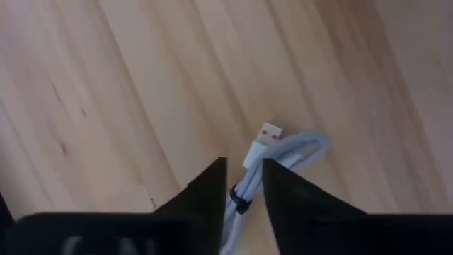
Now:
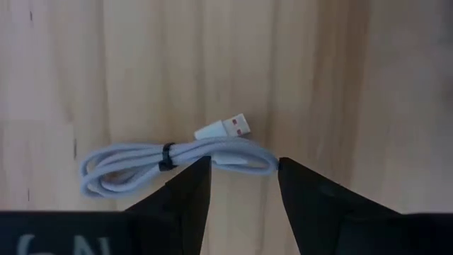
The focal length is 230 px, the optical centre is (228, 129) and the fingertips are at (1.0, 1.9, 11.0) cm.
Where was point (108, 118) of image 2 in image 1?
[170, 166]
